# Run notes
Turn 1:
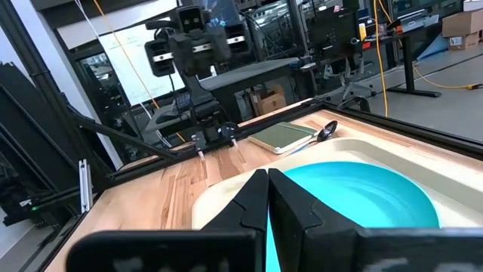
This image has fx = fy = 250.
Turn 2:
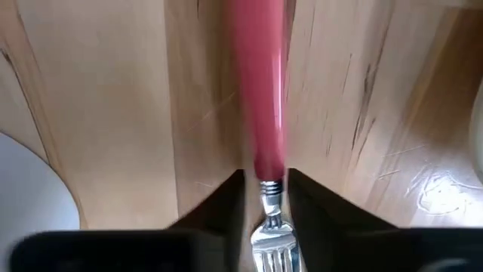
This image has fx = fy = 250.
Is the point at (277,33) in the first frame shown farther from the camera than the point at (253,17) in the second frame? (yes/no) yes
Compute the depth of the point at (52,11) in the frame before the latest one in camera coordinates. 9.9 feet
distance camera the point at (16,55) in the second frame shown 0.2 feet
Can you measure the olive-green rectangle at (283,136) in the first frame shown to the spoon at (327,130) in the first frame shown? 0.4 feet
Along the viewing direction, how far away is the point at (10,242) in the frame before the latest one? 7.5 feet
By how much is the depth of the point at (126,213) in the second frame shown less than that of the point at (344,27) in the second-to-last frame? 6.9 feet
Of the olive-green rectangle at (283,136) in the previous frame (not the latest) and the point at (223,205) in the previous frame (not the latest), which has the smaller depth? the point at (223,205) in the previous frame (not the latest)
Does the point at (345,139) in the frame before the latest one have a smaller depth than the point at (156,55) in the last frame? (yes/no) no
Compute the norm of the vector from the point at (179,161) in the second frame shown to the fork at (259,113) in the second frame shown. 0.1 feet
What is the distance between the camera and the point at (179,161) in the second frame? 0.3 feet
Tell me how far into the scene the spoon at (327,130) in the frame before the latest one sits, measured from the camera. 1.9 feet
